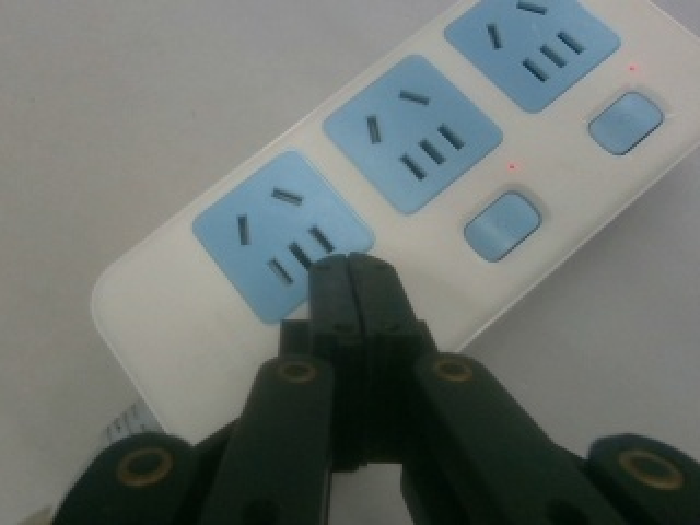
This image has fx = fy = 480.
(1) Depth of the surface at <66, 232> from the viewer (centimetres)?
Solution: 14.5
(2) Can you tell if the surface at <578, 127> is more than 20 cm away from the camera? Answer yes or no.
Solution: no
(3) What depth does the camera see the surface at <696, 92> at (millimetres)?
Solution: 127
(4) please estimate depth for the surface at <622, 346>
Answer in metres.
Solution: 0.140
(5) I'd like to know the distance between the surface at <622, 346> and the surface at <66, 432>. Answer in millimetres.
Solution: 160
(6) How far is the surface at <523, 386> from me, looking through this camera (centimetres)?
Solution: 13.6
